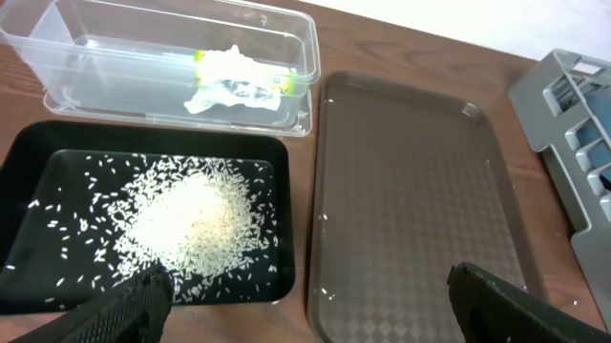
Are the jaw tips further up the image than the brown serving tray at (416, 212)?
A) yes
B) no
B) no
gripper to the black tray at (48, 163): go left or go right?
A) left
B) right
A) left
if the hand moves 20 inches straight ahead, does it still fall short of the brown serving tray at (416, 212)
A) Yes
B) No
B) No
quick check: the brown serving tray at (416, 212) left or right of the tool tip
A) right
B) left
A) right
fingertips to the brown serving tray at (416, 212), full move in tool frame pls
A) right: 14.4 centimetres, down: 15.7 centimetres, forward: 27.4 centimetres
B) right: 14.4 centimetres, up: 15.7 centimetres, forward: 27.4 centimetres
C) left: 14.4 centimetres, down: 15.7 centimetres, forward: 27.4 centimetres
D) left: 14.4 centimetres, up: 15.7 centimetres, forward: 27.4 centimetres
A) right: 14.4 centimetres, down: 15.7 centimetres, forward: 27.4 centimetres
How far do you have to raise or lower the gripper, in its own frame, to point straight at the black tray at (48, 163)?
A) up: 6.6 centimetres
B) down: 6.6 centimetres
B) down: 6.6 centimetres
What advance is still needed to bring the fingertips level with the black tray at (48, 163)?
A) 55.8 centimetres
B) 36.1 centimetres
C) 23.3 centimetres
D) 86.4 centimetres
C) 23.3 centimetres
